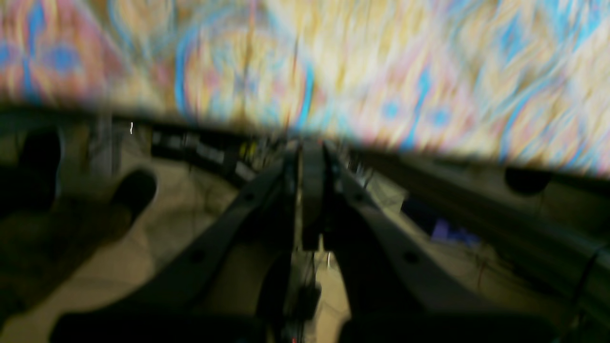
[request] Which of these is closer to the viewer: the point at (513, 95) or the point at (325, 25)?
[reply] point at (325, 25)
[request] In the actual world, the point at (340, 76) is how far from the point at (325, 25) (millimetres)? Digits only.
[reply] 32
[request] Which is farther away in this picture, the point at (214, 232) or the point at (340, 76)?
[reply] point at (340, 76)
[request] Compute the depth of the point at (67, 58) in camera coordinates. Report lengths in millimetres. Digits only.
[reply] 148
